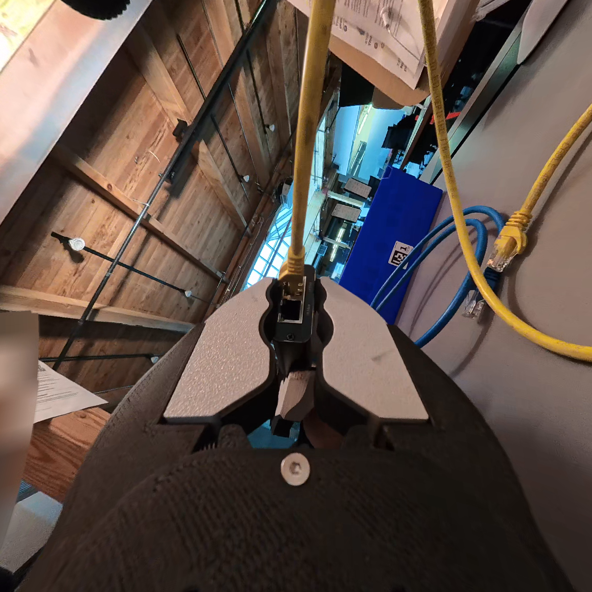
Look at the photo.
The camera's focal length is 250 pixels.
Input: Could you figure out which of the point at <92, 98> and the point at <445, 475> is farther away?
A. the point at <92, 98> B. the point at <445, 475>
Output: A. the point at <92, 98>
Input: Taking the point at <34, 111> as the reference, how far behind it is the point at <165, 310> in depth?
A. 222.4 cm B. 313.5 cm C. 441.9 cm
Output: B. 313.5 cm
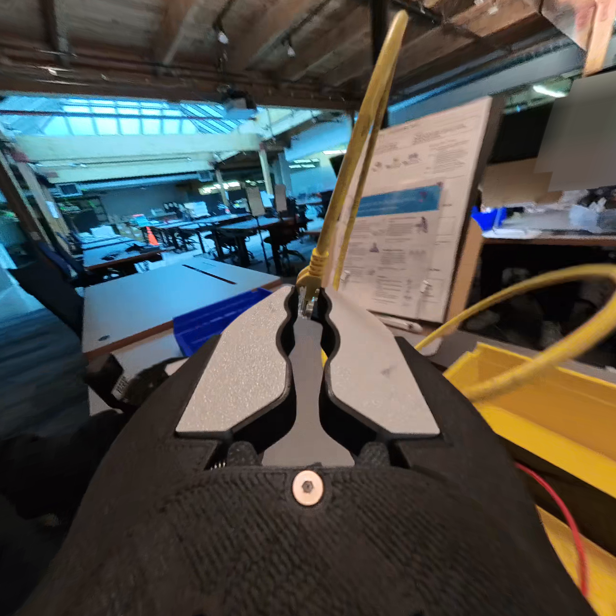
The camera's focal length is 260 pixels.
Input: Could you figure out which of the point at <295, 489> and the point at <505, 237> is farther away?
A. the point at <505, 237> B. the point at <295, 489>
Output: A. the point at <505, 237>
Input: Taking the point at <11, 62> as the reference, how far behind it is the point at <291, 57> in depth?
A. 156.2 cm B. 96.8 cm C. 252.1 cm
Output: A. 156.2 cm
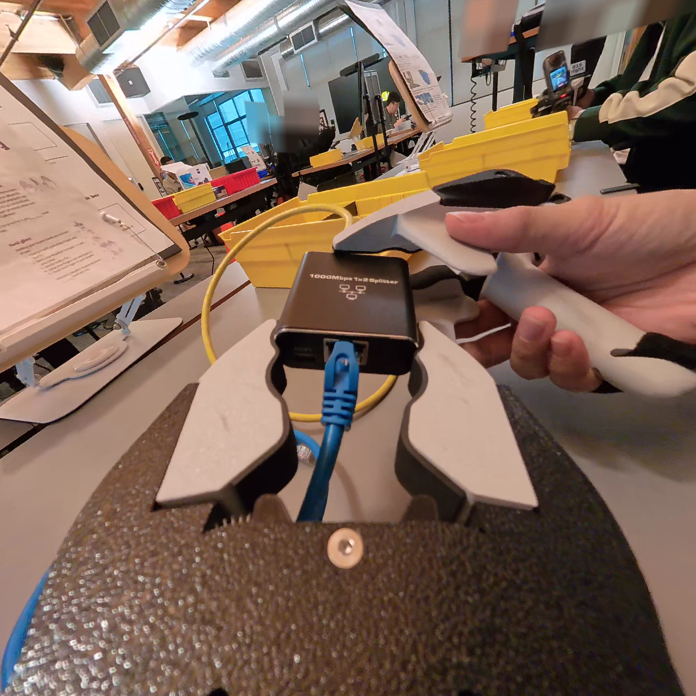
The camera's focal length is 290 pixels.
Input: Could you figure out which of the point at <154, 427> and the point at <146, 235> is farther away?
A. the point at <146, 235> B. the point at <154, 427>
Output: A. the point at <146, 235>
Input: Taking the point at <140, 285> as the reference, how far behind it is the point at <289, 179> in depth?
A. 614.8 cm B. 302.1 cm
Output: B. 302.1 cm
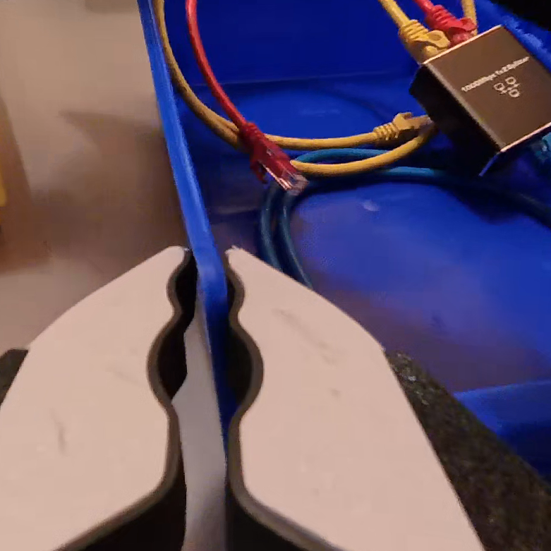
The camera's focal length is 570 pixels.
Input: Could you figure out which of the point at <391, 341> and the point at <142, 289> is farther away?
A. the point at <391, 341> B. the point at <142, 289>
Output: A. the point at <391, 341>
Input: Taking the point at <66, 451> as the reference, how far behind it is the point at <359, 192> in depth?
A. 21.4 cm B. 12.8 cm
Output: A. 21.4 cm
